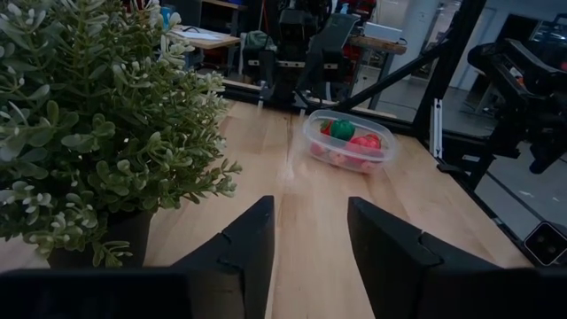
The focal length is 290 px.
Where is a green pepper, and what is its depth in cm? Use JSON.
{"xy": [343, 128], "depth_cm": 55.5}
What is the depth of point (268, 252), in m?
0.086
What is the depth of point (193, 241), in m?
0.295
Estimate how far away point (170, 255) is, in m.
0.275
